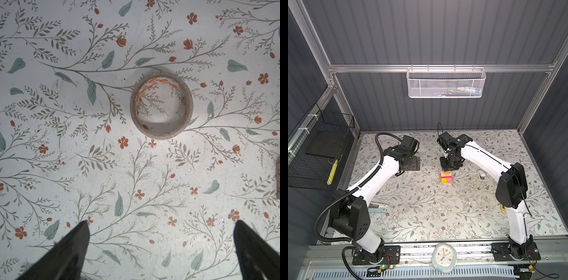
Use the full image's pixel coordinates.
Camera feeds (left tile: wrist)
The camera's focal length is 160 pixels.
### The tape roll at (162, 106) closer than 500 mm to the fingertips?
Yes.

